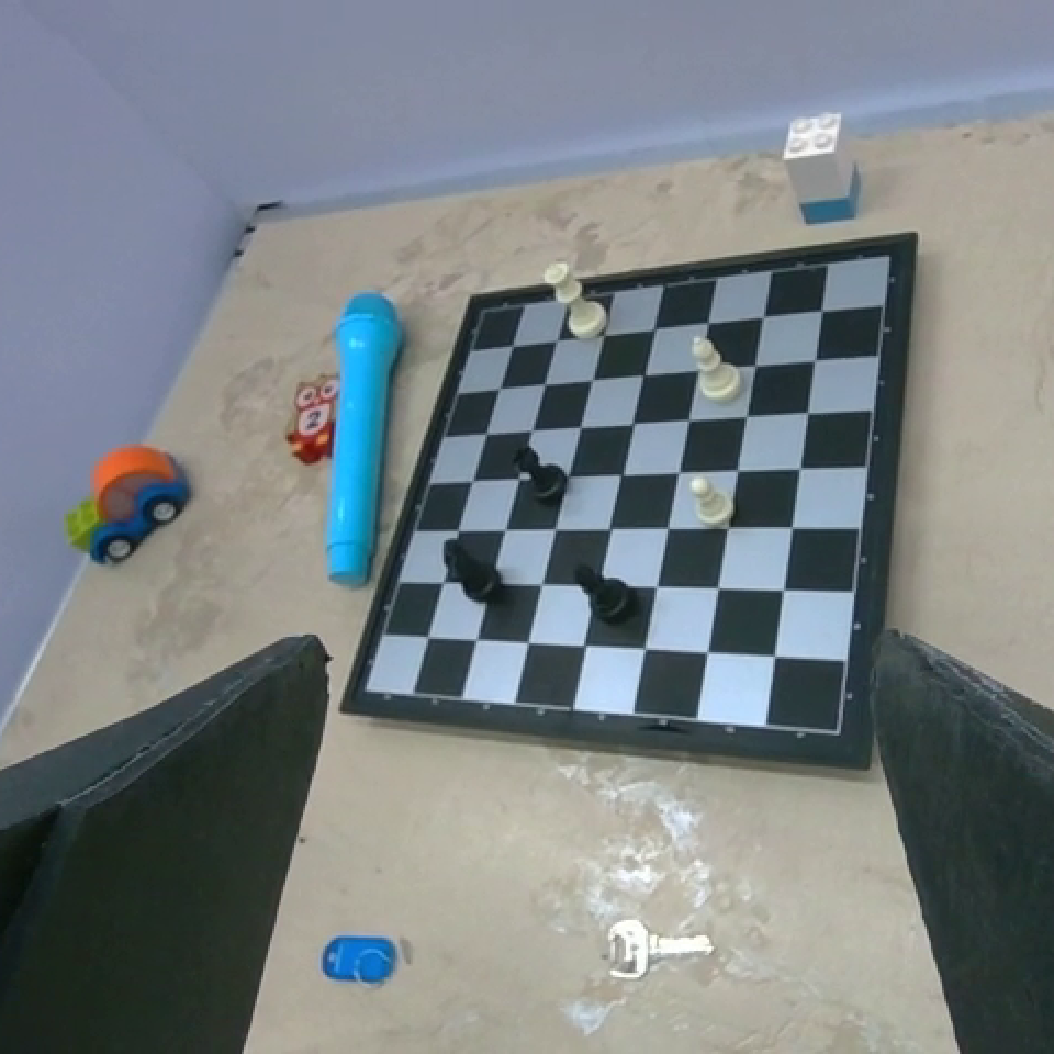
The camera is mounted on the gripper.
Real-world size, the board @ (x=727, y=675) vs the small toy car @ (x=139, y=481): the larger one is the board.
The side of the image the small toy car must move toward to reach the board @ (x=727, y=675) is the right.
Pushing the small toy car to the board @ (x=727, y=675) moves it, in depth from the camera, closer
The answer for where the board @ (x=727, y=675) is vertically in the image relative to the small toy car is down.
